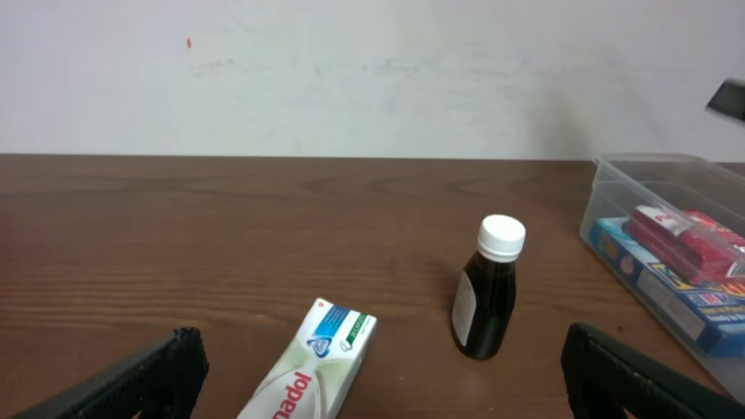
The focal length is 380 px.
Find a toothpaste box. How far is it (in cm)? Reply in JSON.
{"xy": [300, 391], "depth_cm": 23.2}
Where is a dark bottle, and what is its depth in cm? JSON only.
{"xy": [484, 297], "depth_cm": 26.6}
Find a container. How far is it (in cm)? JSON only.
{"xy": [673, 185], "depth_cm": 42.6}
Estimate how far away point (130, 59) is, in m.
0.53
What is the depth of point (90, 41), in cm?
51.6
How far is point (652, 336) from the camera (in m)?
0.32
